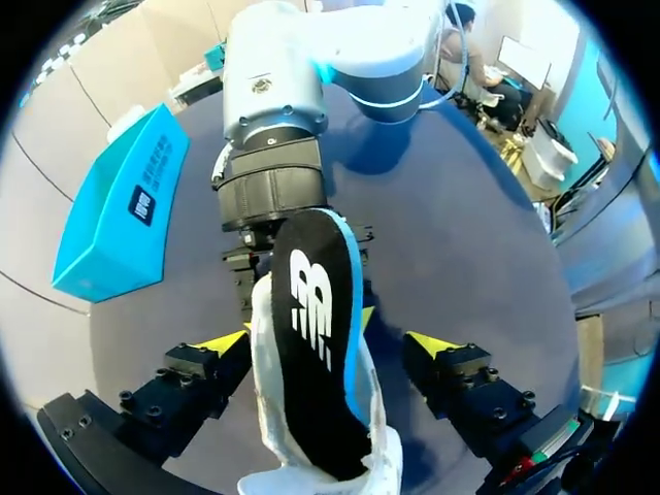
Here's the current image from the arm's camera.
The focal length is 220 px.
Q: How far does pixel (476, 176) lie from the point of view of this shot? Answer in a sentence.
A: The depth of pixel (476, 176) is 28.5 centimeters.
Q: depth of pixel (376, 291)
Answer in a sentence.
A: The camera sees pixel (376, 291) at a depth of 23.7 centimeters.
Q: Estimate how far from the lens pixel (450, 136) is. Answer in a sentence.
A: The camera sees pixel (450, 136) at a depth of 32.6 centimeters.
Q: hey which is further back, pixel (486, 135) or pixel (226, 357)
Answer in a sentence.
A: For pixel (486, 135) versus pixel (226, 357), the deeper object is pixel (486, 135).
